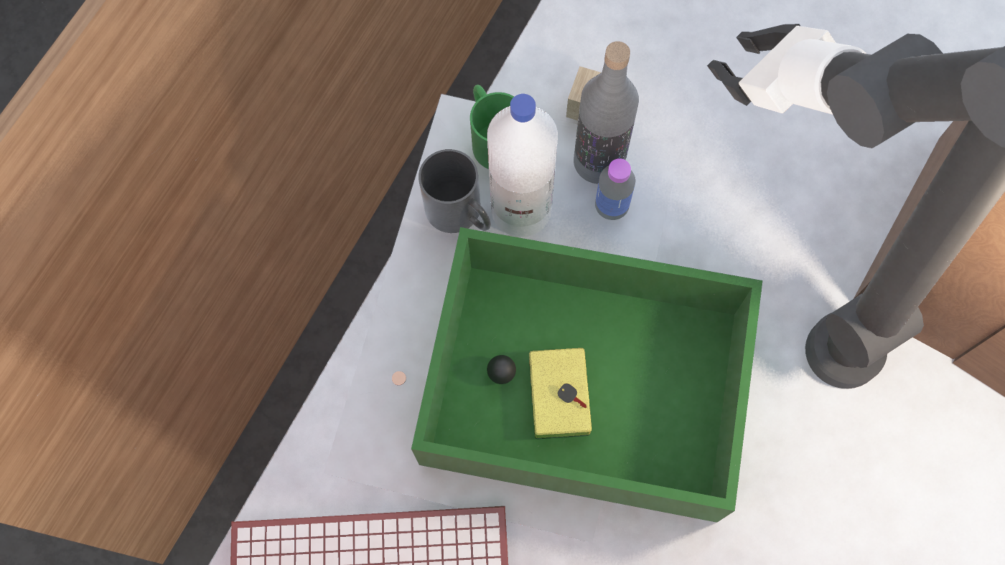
Find the depth of the mug at <451, 185>. Give it in feet. Leave out the unit.
Answer:
5.1
What length does the sponge at <547, 399> have (feet)? Leave out the unit.
Answer:
0.4
From the mug at <451, 185>, how far is the sponge at <547, 399> (feet)? Leave out the unit.
Answer:
1.2
How far is the sponge at <547, 399> from me, looking through this camera (feet)? Leave out the unit.
Answer:
4.7
Test: the sponge at <547, 399> width greater than 0.2 feet? Return a boolean.
Answer:
True
